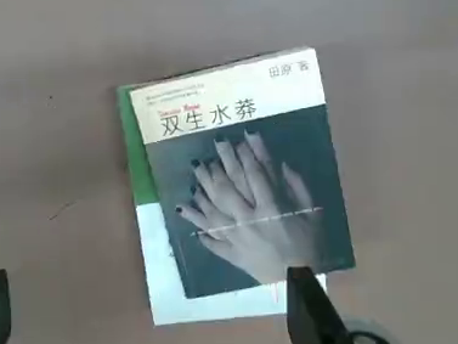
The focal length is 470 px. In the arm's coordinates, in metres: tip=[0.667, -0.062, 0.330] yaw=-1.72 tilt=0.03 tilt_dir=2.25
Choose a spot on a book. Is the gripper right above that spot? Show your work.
Book: at (233, 169)
Where the gripper would land: (174, 125)
Gap right in the picture ≈ 0.053 m
Gap up in the picture ≈ -0.043 m
Picture right, in the arm's axes = (cos(yaw), sin(yaw)) = (cos(-1.72), sin(-1.72)) = (-0.149, -0.989)
Picture up, in the arm's axes = (-sin(yaw), cos(yaw)) = (0.989, -0.149)
Move = gap right × picture right + gap up × picture up = 0.053 × (-0.149, -0.989) + (-0.043) × (0.989, -0.149) = (-0.050, -0.046) m
Goal = tip + move = (0.667, -0.062) + (-0.050, -0.046) = (0.617, -0.108) m
Length of the move = √((-0.050)² + (-0.046)²) = 0.068 m
Lined up (within 0.02 m)? 0.068 ≥ 0.02, so no
